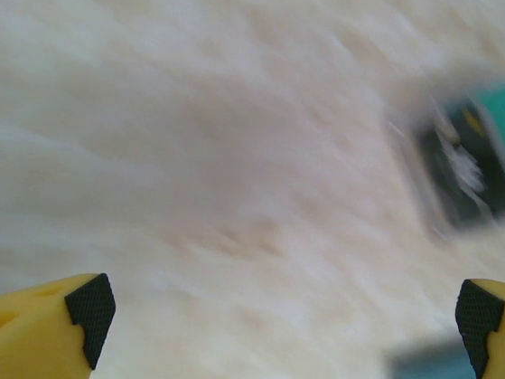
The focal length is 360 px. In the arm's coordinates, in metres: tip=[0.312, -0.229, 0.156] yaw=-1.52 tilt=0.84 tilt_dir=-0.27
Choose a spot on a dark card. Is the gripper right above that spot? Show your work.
Dark card: pixel (464, 175)
Going straight down, the gripper lands at: (207, 289)
Gap right in the picture ≈ 0.184 m
Gap up in the picture ≈ 0.084 m
Picture right, in the arm's axes = (cos(yaw), sin(yaw)) = (cos(-1.52), sin(-1.52)) = (0.051, -0.999)
Picture up, in the arm's axes = (-sin(yaw), cos(yaw)) = (0.999, 0.051)
Move = gap right × picture right + gap up × picture up = 0.184 × (0.051, -0.999) + 0.084 × (0.999, 0.051) = (0.093, -0.180) m
Target = tip + move = (0.312, -0.229) + (0.093, -0.180) = (0.405, -0.409) m
Distance to move = √(0.093² + (-0.180)²) = 0.203 m
Lined up (within 0.02 m)? 0.203 ≥ 0.02, so no
